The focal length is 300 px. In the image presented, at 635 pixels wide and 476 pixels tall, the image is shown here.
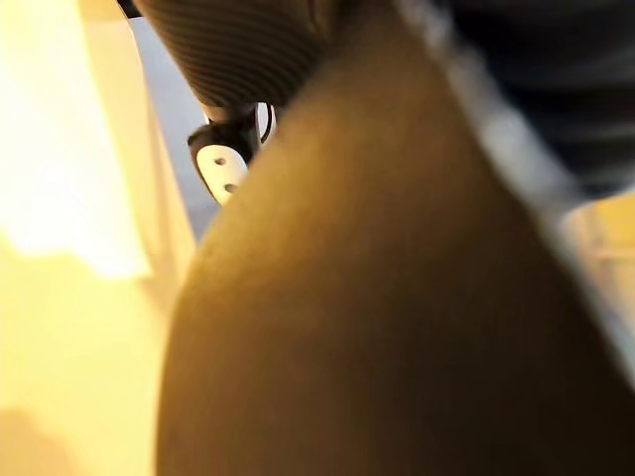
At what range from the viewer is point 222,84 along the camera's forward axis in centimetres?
7.1

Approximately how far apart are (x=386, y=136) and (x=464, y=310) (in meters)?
0.032

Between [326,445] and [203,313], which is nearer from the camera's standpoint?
[326,445]

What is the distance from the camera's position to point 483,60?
4.6 centimetres

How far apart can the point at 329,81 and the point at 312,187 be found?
0.022m

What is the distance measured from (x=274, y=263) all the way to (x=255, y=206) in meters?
0.017

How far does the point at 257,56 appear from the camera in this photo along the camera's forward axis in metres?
0.061

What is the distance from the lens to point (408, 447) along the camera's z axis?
0.036 m

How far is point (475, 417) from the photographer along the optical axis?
36mm

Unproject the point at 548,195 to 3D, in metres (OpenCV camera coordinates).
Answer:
(0.032, -0.008, 0.043)

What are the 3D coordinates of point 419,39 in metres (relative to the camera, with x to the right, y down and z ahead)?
(0.015, -0.033, 0.047)

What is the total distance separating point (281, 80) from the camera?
0.218ft

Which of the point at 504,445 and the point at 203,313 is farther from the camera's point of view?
the point at 203,313

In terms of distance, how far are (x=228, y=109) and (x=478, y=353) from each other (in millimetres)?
86

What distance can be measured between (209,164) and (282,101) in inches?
2.20

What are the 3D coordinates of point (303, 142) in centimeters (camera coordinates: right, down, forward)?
(-0.5, -2.3, 6.5)

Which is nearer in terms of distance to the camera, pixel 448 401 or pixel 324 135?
pixel 448 401

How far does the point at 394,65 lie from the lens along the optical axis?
0.052m

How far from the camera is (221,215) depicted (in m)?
0.075

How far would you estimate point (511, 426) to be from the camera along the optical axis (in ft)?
0.115
